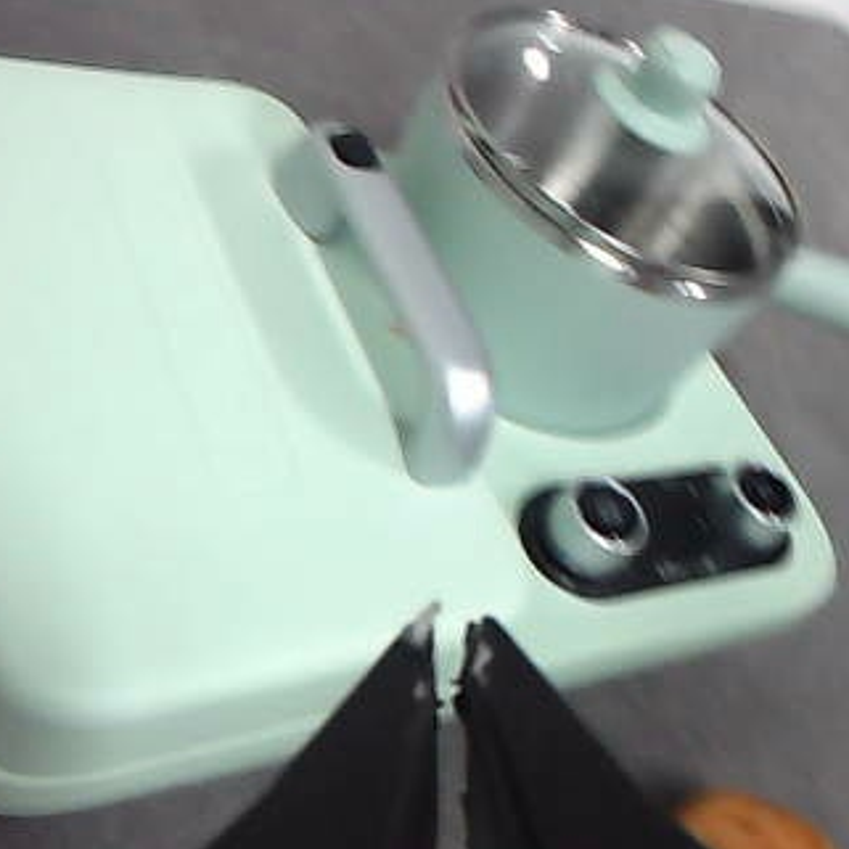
how much to nudge the hand left or right for the lid located at (604, 138)
Use a full sentence.
Answer:
To be in line with the lid located at (604, 138), the fingertips should slide 56 mm right.
how far do the fingers have to go forward to get to the knob located at (599, 527)
Use a full sentence.
Answer:
Counting only the direction the gripper points, the knob located at (599, 527) is ahead of the jaw tips by 266 mm.
gripper has to go left to reach the knob located at (599, 527)? Answer yes or no.
Answer:
no
